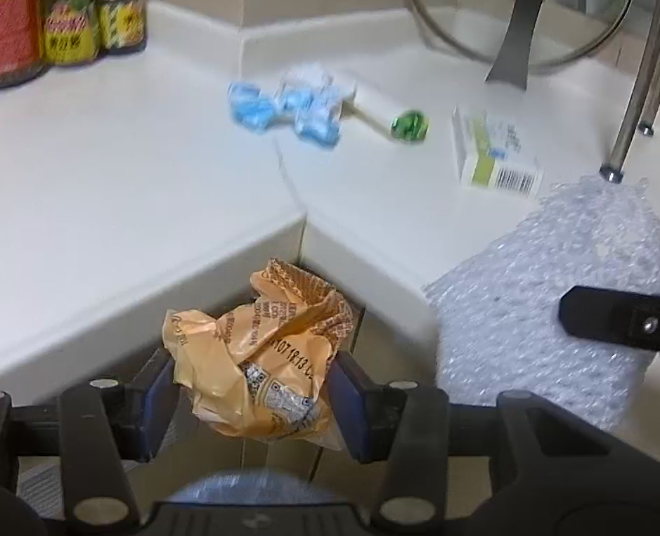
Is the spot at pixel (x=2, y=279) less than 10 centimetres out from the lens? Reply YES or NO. NO.
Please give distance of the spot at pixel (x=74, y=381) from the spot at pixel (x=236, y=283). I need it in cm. 12.2 centimetres.
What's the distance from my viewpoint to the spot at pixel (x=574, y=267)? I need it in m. 0.186 metres.
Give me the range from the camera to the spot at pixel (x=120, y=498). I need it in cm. 6.3 centimetres.
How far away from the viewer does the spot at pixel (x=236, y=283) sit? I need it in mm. 339 millimetres.
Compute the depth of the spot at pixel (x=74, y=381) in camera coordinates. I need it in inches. 10.5 inches.
